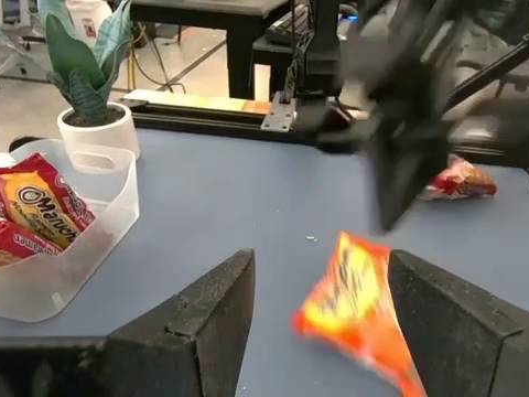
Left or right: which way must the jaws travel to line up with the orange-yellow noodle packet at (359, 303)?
right

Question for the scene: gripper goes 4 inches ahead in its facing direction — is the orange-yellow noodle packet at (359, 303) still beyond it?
yep

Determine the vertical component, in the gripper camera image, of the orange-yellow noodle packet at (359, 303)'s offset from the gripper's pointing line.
5.4 inches down

